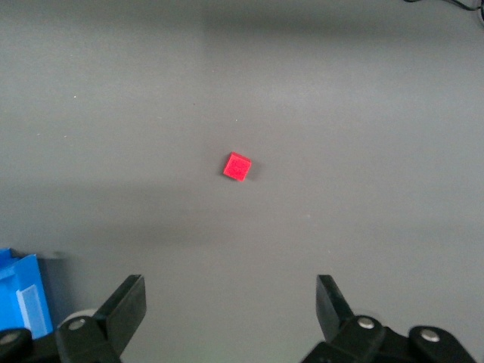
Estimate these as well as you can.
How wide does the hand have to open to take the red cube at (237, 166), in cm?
~3.7 centimeters.
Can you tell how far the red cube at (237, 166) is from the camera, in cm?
~49.6 centimeters.
